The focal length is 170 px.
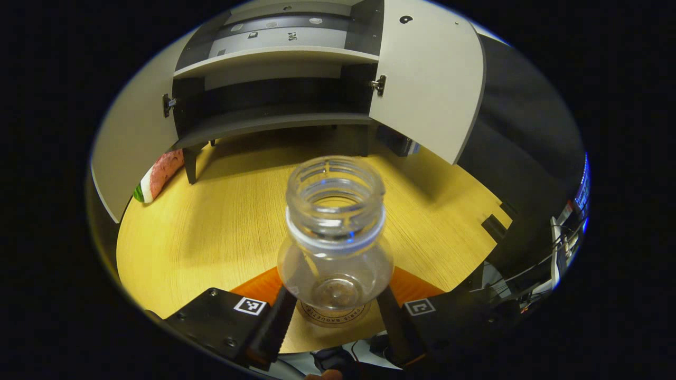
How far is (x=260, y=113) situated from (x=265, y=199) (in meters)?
0.234

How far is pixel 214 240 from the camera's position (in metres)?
0.197

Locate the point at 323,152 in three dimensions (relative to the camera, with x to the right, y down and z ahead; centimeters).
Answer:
(-3.6, -11.7, 41.5)

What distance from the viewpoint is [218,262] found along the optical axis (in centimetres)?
17.2

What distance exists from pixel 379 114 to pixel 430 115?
0.126 m

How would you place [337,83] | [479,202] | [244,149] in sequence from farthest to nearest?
[337,83]
[244,149]
[479,202]

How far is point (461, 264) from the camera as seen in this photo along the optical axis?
0.647 ft

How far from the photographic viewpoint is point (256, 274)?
0.565 feet

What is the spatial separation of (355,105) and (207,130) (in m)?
0.381

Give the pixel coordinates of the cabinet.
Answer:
(274, 53)

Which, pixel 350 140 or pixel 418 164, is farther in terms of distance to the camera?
pixel 350 140

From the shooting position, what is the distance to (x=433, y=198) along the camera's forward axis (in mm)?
318

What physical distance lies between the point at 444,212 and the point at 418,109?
0.739 feet

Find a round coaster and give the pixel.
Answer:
[332, 315]

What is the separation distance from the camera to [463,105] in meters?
0.149

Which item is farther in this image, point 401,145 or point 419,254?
point 401,145

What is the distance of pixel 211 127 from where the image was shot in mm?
255

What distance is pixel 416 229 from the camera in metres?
0.252

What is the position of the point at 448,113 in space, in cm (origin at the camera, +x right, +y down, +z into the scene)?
(15.8, -12.8, 17.7)

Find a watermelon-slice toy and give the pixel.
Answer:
(158,177)

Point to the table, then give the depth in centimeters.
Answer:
(212,227), 21.4 centimeters
